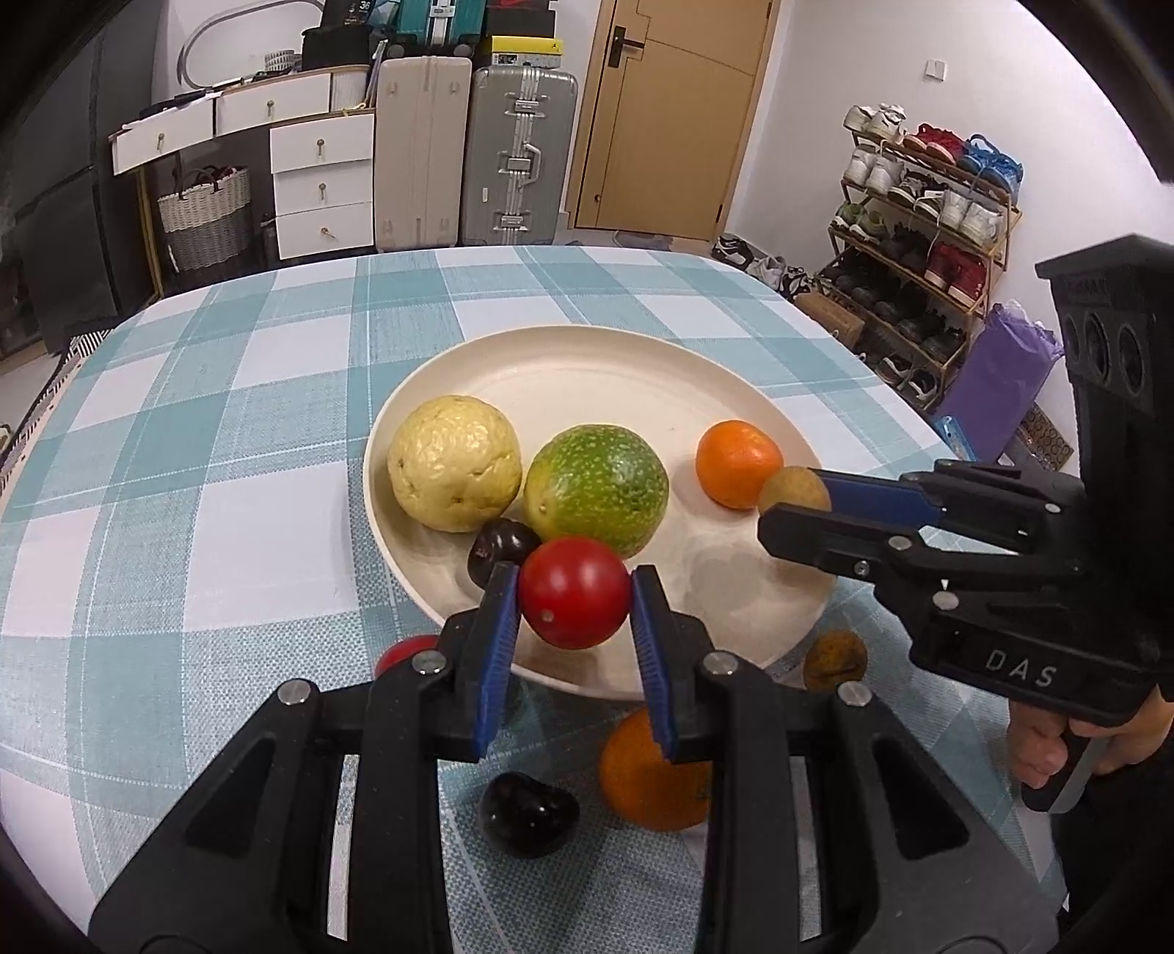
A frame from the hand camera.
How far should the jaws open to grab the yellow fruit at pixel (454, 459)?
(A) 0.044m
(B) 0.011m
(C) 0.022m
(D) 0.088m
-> (A)
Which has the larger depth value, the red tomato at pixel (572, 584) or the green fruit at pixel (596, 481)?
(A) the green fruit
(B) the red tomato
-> (A)
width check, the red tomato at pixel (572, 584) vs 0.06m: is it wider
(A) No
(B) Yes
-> (A)
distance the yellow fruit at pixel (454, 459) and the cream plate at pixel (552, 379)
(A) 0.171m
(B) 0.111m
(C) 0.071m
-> (B)
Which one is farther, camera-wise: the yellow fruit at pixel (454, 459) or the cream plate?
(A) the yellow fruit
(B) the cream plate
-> (B)
